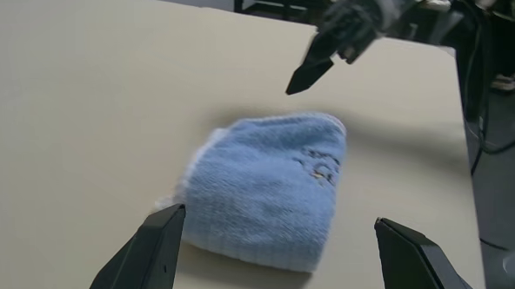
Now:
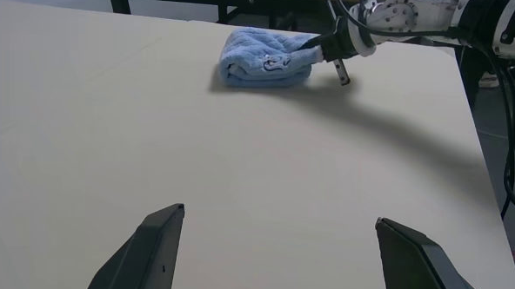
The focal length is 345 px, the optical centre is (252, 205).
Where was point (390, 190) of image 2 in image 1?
[375, 173]
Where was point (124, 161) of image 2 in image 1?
[129, 129]
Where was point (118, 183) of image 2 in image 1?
[122, 147]
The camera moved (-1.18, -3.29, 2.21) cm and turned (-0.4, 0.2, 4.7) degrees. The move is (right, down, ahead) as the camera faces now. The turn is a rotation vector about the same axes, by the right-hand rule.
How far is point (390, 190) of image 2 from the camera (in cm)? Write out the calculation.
Same point in image 1: (375, 173)
Lens distortion: small
Corrected for the turn = (375, 173) rotated by (0.4, -0.2, -4.7) degrees = (371, 161)
Disparity in y = 161 − 190 = -29 px
Pixels from centre = 161 − 205 = -44 px
Depth = (focal length × move down − pixels from centre × move ahead) ÷ disparity = (345 × (-3.29) − (-44) × 2.21) ÷ (-29) = (-1135.05 − (-97.24)) ÷ (-29) = -1037.81 ÷ (-29) = 35.8 cm
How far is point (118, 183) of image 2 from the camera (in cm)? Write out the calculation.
Same point in image 1: (122, 147)
Lens distortion: small
Corrected for the turn = (122, 147) rotated by (0.4, -0.2, -4.7) degrees = (116, 155)
Disparity in y = 155 − 183 = -28 px
Pixels from centre = 155 − 205 = -50 px
Depth = (focal length × move down − pixels from centre × move ahead) ÷ disparity = (345 × (-3.29) − (-50) × 2.21) ÷ (-28) = (-1135.05 − (-110.5)) ÷ (-28) = -1024.55 ÷ (-28) = 36.6 cm
